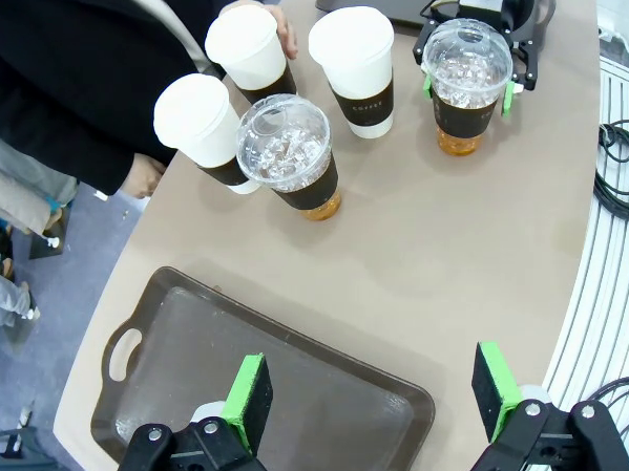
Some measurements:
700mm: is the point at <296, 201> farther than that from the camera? No.
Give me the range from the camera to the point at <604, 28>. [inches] 26.7
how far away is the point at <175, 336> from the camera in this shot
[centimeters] 47.1
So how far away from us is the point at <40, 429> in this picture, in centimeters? 151.6
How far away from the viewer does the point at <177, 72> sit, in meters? 0.571
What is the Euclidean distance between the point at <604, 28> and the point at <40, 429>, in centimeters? 292.2
